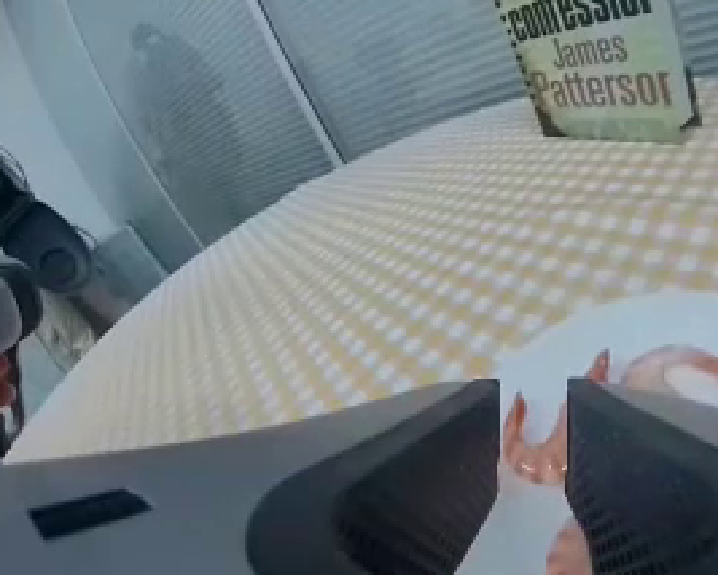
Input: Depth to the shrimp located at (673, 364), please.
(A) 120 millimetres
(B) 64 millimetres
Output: (A)
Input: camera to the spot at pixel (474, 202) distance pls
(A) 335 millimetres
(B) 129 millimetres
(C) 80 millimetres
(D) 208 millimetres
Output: (A)
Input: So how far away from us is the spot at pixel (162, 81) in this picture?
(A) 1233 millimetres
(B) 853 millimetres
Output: (A)
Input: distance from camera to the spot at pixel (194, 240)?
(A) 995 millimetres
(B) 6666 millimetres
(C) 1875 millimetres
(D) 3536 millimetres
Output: (C)
